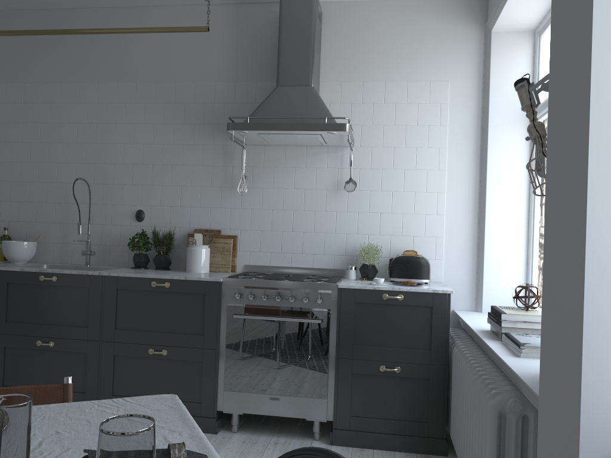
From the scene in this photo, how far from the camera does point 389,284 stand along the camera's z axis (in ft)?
11.7

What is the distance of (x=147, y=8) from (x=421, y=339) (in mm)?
3357

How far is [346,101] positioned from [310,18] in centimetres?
66

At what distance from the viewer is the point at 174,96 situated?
4255mm

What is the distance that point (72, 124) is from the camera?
4.38 meters

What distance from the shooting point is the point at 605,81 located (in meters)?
1.34

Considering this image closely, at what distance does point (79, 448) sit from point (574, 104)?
146cm

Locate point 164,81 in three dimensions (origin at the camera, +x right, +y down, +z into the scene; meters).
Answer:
(-1.14, -1.19, 4.27)

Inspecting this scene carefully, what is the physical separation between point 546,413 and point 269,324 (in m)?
2.26

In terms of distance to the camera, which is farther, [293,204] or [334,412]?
[293,204]

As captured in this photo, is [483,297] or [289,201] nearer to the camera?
[483,297]

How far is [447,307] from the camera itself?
131 inches

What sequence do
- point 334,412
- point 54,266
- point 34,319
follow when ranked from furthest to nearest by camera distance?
point 54,266 > point 34,319 > point 334,412

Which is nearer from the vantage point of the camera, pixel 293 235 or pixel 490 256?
pixel 490 256

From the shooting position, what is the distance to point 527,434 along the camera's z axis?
224 cm

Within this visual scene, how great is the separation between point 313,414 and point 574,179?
255 centimetres

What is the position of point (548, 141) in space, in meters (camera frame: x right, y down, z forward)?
(0.66, -0.24, 1.44)

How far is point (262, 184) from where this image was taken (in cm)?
414

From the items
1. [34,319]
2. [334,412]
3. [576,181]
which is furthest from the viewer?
[34,319]

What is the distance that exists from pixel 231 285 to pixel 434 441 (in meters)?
1.62

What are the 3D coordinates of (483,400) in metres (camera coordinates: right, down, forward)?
(0.79, 0.76, 2.35)

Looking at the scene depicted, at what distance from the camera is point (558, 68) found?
1417 millimetres

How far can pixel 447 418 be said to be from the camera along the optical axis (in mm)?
3432
